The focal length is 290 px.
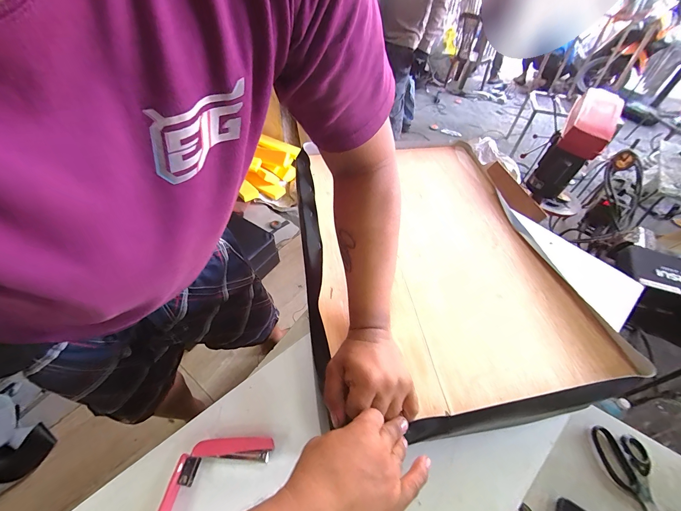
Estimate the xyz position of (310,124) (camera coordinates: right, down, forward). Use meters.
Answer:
(-0.030, -0.135, 0.301)

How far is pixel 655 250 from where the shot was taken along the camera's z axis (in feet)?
3.69

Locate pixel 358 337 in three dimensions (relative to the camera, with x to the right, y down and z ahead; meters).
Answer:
(0.024, 0.109, 0.389)

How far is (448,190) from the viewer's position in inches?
27.05

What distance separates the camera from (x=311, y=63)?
23.8 centimetres

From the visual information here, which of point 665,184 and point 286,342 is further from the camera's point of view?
point 665,184

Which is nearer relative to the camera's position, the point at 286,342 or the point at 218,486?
the point at 218,486

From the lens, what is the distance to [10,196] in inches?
6.07

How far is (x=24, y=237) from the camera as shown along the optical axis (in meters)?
0.17

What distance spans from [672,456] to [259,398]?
0.68m

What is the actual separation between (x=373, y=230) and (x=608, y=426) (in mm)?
540

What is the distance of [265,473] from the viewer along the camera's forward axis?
0.44 meters

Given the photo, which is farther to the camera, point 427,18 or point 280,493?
point 427,18

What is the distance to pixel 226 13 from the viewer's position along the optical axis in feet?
0.58

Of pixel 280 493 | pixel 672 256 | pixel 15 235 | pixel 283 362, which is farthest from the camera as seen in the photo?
pixel 672 256

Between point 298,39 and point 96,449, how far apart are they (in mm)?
1478

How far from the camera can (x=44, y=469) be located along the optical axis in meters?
1.01

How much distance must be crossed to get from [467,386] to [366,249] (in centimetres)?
23.7

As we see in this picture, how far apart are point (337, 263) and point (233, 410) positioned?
295mm

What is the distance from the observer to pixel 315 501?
228mm

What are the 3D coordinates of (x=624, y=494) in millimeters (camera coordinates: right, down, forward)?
(430, 360, 441)

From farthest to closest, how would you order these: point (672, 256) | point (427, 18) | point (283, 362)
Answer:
1. point (427, 18)
2. point (672, 256)
3. point (283, 362)

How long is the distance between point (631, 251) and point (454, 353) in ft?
3.93
